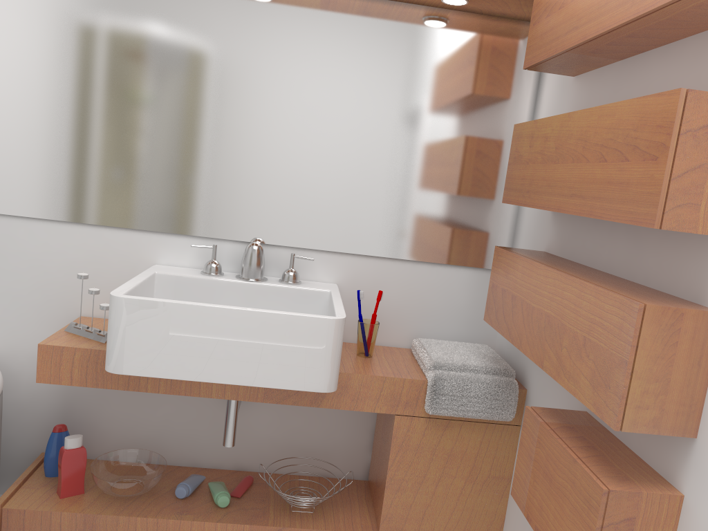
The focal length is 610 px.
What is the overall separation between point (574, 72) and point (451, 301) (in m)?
0.90

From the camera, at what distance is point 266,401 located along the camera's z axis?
1923 mm

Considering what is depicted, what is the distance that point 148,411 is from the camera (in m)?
2.27

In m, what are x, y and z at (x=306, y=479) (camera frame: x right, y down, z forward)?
(-0.18, 0.81, 2.32)

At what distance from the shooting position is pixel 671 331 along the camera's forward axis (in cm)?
112

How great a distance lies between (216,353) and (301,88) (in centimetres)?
98

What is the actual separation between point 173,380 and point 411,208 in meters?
1.00

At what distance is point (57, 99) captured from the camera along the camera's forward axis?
2.07 metres

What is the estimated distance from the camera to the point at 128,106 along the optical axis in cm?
209

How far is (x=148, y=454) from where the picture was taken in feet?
7.25

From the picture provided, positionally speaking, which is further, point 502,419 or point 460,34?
point 460,34

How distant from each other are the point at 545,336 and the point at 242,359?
2.65ft

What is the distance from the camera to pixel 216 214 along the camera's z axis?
217 centimetres

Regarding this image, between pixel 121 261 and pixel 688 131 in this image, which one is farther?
pixel 121 261

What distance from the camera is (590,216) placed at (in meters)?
1.33

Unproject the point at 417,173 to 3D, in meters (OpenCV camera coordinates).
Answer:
(0.23, -0.33, 2.20)

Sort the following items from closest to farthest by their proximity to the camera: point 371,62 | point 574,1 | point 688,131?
1. point 688,131
2. point 574,1
3. point 371,62

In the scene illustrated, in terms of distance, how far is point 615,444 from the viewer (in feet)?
4.55

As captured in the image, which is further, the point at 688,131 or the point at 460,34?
the point at 460,34

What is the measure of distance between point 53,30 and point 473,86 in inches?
56.5

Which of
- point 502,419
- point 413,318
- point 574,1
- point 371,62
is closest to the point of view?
point 574,1

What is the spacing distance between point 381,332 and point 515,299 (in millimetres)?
682

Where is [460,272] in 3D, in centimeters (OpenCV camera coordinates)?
(40, 2, 228)
